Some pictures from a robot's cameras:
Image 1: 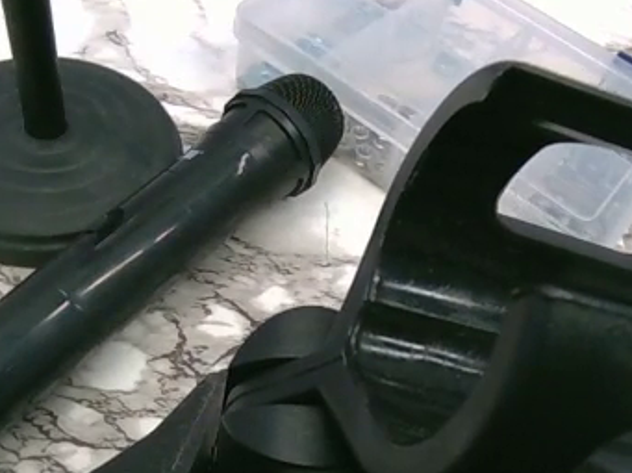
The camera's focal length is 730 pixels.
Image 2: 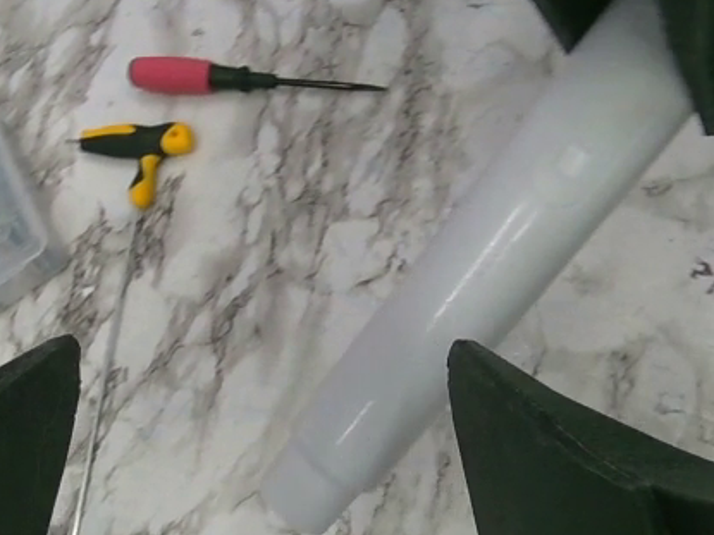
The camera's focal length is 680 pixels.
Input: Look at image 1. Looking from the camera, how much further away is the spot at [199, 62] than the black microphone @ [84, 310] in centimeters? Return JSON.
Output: {"answer_cm": 14.0}
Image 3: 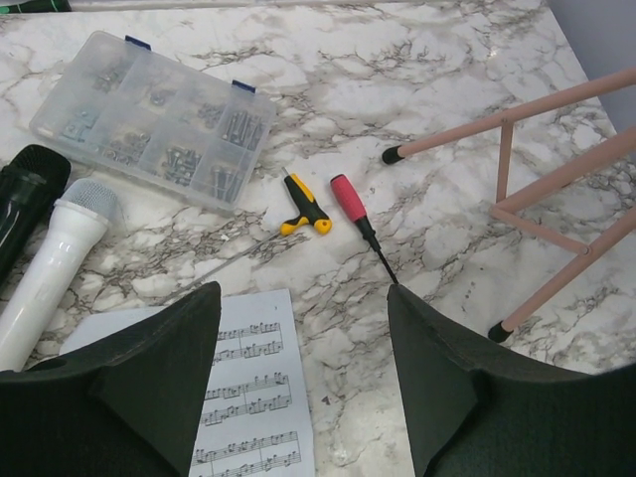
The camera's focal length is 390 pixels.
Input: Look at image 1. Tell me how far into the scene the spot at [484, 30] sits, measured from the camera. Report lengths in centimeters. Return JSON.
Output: {"answer_cm": 38.7}
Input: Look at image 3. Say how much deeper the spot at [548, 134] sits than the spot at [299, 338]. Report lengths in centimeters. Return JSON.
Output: {"answer_cm": 18.2}
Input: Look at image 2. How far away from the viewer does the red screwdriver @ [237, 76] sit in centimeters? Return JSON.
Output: {"answer_cm": 40.5}
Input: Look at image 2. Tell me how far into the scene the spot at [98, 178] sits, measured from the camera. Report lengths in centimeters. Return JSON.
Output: {"answer_cm": 41.6}
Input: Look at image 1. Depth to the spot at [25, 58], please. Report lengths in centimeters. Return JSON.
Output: {"answer_cm": 27.5}
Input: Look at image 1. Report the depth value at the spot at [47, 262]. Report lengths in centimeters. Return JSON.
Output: {"answer_cm": 25.8}
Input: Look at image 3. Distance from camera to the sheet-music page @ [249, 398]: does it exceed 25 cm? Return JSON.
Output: {"answer": true}
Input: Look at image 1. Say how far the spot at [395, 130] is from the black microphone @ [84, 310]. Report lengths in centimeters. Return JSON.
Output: {"answer_cm": 15.5}
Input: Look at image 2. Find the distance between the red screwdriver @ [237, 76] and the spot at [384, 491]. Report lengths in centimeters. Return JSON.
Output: {"answer_cm": 25.2}
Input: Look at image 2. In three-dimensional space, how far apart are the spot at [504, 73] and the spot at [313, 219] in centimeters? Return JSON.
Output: {"answer_cm": 13.5}
